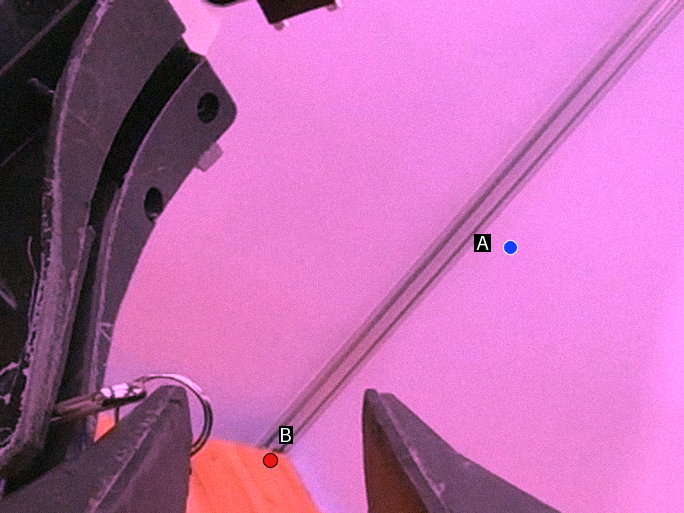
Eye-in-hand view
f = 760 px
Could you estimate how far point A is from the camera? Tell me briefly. Depth: 96.6 centimetres.
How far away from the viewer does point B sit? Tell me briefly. I'd say 101.2 centimetres.
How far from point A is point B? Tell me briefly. Close to 42.0 centimetres.
